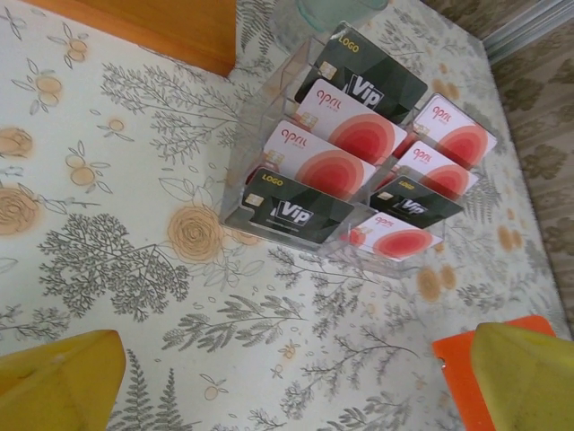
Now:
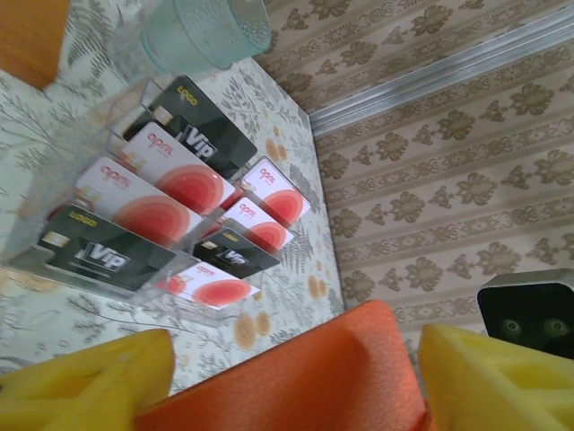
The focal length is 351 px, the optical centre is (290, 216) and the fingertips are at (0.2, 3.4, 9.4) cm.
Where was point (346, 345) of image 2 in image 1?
out of view
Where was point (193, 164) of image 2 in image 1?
[362, 114]
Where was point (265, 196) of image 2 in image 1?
[440, 137]
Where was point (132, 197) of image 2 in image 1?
[309, 155]
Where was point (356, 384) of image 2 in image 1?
out of view
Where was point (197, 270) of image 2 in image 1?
[376, 221]
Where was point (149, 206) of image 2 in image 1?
[325, 162]
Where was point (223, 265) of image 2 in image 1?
[401, 215]
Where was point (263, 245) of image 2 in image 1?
[442, 191]
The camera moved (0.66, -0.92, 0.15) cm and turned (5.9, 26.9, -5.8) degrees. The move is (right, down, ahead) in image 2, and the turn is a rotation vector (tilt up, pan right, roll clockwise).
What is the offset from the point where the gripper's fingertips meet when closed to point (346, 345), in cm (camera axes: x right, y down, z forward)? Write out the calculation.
Match in image 1: out of view, so can't triangulate
Depth ≈ 9.2 cm
Right of the camera = (x − centre x) × depth / focal length = (346 − 290) × 9.2 / 351 = 1.5 cm
Down from the camera = (y − centre y) × depth / focal length = (345 − 216) × 9.2 / 351 = 3.4 cm
Offset = (right, down, depth) − fingertips = (1.5, 3.4, 9.2) − (0.2, 3.4, 9.4) = (1.3, 0.0, -0.2) cm
Would closing now pinch that exact spot? yes
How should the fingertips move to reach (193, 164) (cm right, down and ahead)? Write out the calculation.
Match in image 1: (362, 114)
Lens distortion: small
Without the rotation = (362, 114) rotated by (-5.9, -26.9, 5.8) degrees = (203, 151)
Disparity in y = 151 − 164 = -13 px
Pixels from centre = 151 − 216 = -65 px
Depth = (focal length × move down − pixels from centre × move ahead) / disparity = (351 × (-0.92) − (-65) × 0.15) / (-13) = (-322.92 − (-9.75)) / (-13) = -313.17 / (-13) = 24.1 cm
Right of the camera = (x − centre x) × depth / focal length = (193 − 290) × 24.1 / 351 = -6.7 cm
Down from the camera = (y − centre y) × depth / focal length = (164 − 216) × 24.1 / 351 = -3.6 cm
Offset = (right, down, depth) − fingertips = (-6.7, -3.6, 24.1) − (0.2, 3.4, 9.4) = (-6.9, -7.0, 14.7) cm
Would closing now pinch that exact spot? no
